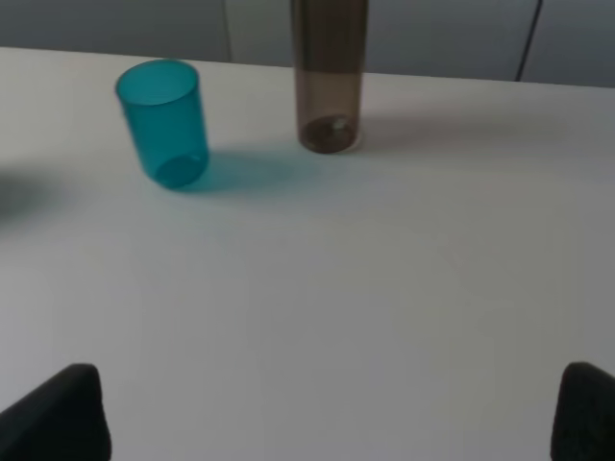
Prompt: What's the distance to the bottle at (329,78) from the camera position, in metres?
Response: 0.512 m

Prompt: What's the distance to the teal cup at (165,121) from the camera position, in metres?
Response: 0.488 m

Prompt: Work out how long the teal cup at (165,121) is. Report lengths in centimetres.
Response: 11.4 cm

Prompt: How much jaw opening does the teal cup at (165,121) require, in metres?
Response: 0.064 m

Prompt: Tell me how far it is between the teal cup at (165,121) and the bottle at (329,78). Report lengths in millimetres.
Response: 147 mm

